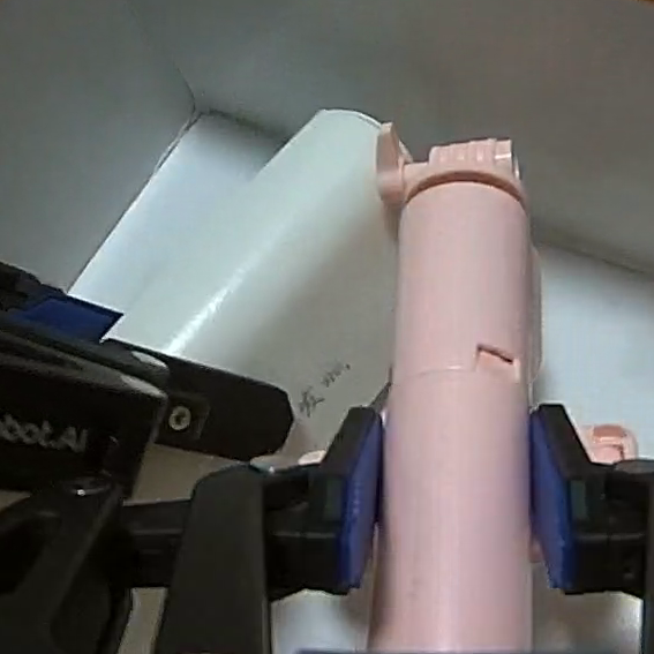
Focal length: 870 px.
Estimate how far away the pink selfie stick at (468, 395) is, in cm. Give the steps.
True size ≈ 2.4 cm
Edges: (387, 393), (530, 397)
Size in the image = sqrt((530 - 387)^2 + (397 - 393)^2) = 143 px
Depth = focal length * true size / size in the image = 870 * 2.4 / 143 = 14.6 cm
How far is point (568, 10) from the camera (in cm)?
17.9
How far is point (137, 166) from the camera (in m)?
0.287
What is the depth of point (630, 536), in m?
0.098
